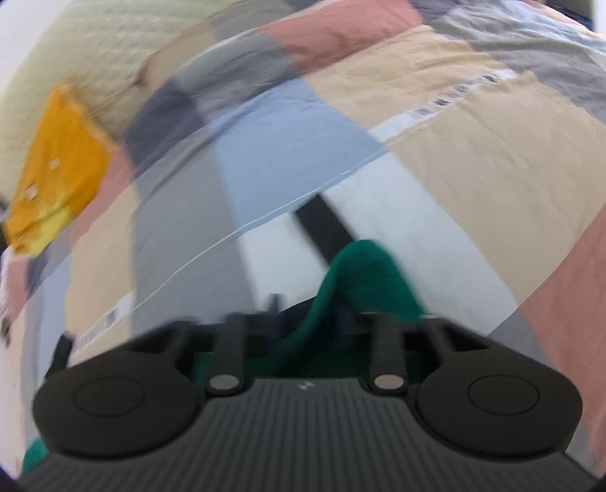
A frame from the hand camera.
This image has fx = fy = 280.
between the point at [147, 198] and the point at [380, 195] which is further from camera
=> The point at [147, 198]
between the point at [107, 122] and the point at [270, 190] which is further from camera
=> The point at [107, 122]
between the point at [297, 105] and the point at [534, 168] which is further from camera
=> The point at [297, 105]
